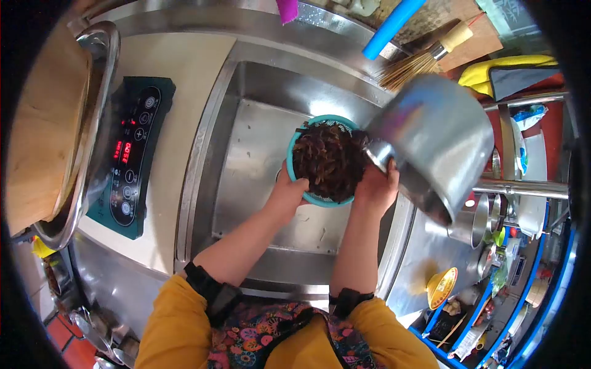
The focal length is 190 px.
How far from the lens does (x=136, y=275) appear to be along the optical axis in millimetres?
473

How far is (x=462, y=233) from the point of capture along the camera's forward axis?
47.0 centimetres

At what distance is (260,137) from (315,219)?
18.60 inches

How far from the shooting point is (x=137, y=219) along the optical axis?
25.7 centimetres

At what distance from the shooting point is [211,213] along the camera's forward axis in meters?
0.553

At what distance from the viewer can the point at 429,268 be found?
53.5 centimetres

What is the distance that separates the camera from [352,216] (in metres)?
0.338

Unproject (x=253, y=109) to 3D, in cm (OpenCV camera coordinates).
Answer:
(-14.6, -26.1, 60.7)

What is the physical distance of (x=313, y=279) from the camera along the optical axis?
0.678m

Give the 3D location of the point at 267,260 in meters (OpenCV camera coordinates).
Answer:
(-0.095, 0.257, 0.609)

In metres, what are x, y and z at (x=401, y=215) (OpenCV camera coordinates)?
(0.305, 0.087, 0.479)

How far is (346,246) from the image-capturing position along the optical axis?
1.091 feet

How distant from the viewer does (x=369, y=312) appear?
252mm
